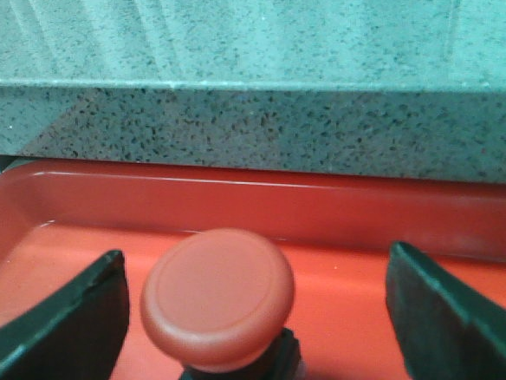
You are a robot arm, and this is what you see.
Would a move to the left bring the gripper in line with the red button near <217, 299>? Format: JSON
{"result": true}
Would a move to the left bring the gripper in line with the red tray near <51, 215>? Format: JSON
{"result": true}
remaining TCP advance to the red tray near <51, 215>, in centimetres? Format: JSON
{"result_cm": 11.8}
